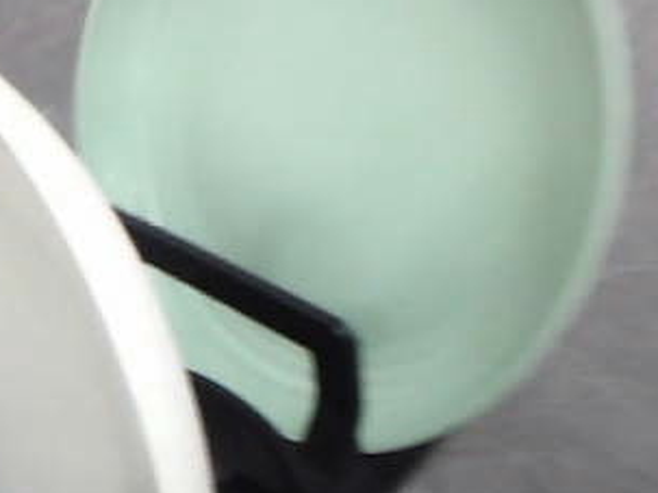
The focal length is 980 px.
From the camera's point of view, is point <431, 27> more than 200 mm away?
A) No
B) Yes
B) Yes
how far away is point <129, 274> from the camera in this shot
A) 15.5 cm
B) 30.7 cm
A) 15.5 cm
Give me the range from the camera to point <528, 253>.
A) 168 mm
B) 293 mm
B) 293 mm
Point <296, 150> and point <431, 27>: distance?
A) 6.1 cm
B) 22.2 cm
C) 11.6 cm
A) 6.1 cm
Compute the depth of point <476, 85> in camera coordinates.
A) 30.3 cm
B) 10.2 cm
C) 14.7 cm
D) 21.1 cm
A) 30.3 cm
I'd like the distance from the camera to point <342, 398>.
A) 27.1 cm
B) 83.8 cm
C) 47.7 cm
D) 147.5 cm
A) 27.1 cm
